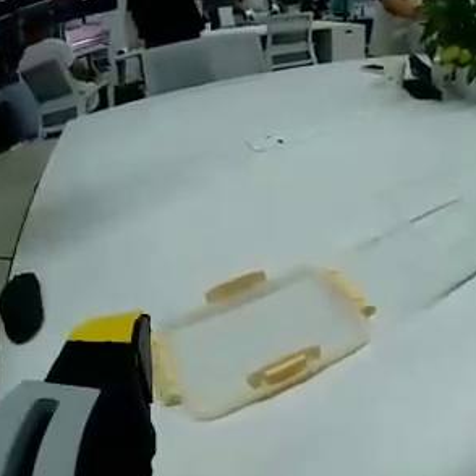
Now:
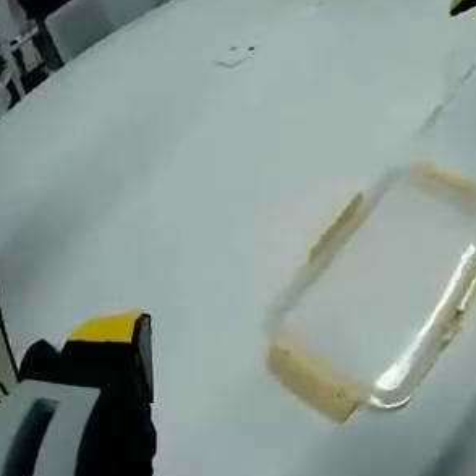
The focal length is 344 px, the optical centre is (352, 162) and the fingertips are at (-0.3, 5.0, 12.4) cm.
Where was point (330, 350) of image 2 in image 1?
[187, 365]
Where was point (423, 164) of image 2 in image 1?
[331, 272]
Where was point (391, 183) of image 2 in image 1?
[301, 278]
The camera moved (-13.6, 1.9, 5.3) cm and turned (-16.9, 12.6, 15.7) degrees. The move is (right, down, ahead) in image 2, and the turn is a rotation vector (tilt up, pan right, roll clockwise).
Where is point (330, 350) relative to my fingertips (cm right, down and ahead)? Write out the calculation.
In image 1: (187, 365)
Lens distortion: too large to triangulate
Depth by eye ≈ 19.4 cm
Right of the camera ≈ -1.4 cm
Down from the camera ≈ 12.0 cm
Offset = (right, down, depth) - fingertips = (-1.4, 12.0, 19.4) - (-0.3, 5.0, 12.4) = (-1.1, 7.0, 7.0) cm
Is that point where the fingertips would close? no
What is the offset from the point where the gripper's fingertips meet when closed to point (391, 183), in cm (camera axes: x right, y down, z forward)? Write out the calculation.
In image 1: (301, 278)
Lens distortion: small
Corrected for the turn = (301, 278) rotated by (16.9, -12.6, -15.7) degrees = (246, 196)
Shift in x = 246 - 391 = -145 px
Pixels from centre = 246 - 352 = -106 px
Depth = (focal length × move right - pixels from centre × move ahead) / shift = (344 × (-13.6) - (-106) × 5.3) / (-145) = (-4678.4 - (-561.8)) / (-145) = -4116.6 / (-145) = 28.4 cm
Right of the camera = (x - centre x) × depth / focal length = (391 - 352) × 28.4 / 344 = 3.2 cm
Down from the camera = (y - centre y) × depth / focal length = (183 - 162) × 28.4 / 344 = 1.7 cm
Offset = (right, down, depth) - fingertips = (3.2, 1.7, 28.4) - (-0.3, 5.0, 12.4) = (3.5, -3.3, 16.0) cm
Is that point where the fingertips would close? no
